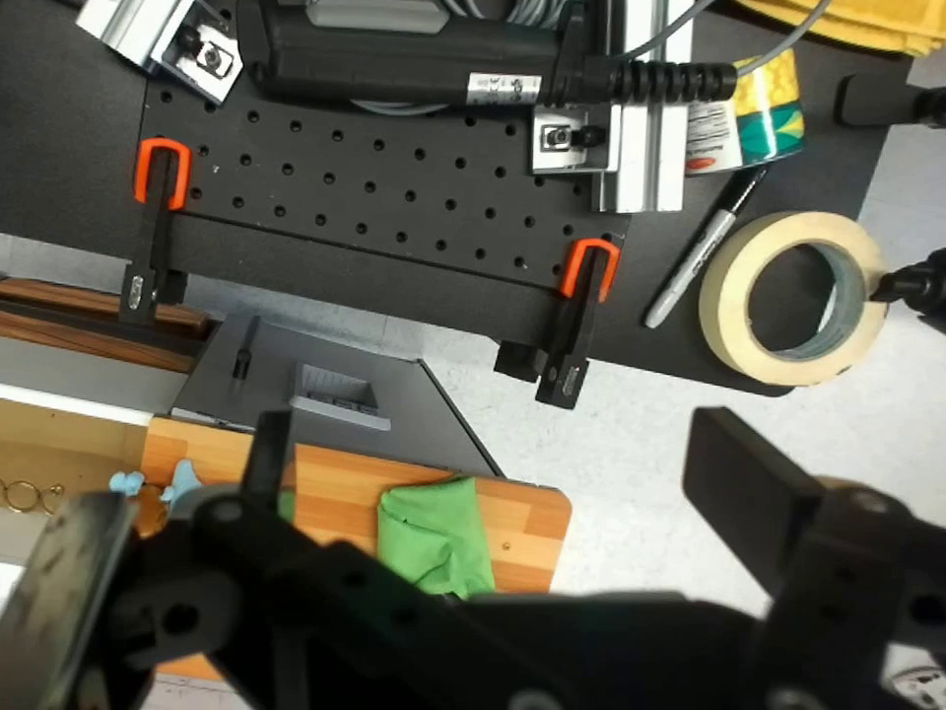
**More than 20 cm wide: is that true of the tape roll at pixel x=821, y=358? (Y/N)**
N

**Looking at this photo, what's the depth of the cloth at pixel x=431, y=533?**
The estimated depth of the cloth at pixel x=431, y=533 from the camera is 65.4 cm.

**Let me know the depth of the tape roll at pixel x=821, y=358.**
The tape roll at pixel x=821, y=358 is at a depth of 55.7 cm.

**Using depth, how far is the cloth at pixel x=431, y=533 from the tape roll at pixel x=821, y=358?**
Between the cloth at pixel x=431, y=533 and the tape roll at pixel x=821, y=358, the distance is 34.7 cm.

